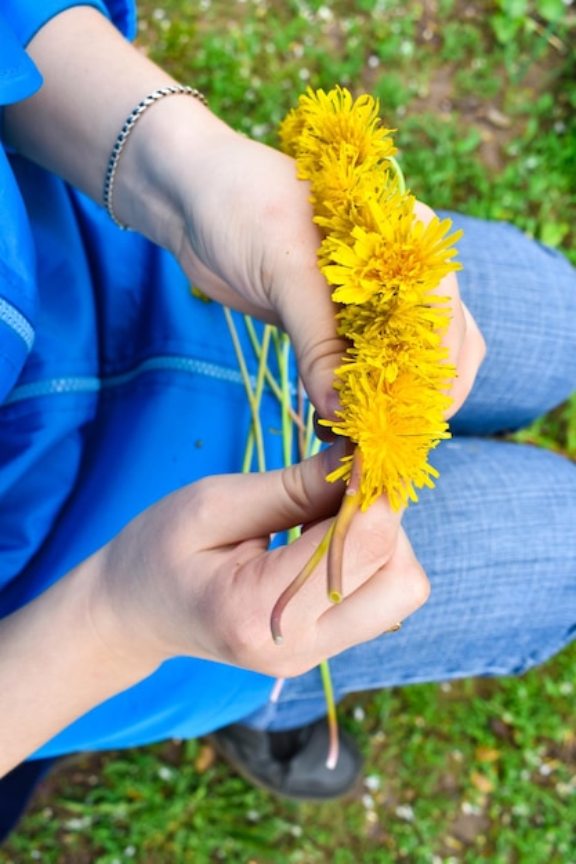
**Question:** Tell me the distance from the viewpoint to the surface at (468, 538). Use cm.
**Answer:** 79.0cm.

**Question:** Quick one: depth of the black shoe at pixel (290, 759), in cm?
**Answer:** Depth: 102.9cm.

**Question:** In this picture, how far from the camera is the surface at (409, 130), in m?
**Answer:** I'd estimate 1.177m.

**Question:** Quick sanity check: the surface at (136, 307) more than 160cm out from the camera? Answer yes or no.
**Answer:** No.

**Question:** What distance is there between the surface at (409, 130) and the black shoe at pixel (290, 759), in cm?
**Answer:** 65.3cm

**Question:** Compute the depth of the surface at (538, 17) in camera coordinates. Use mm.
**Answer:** Close to 1207mm.

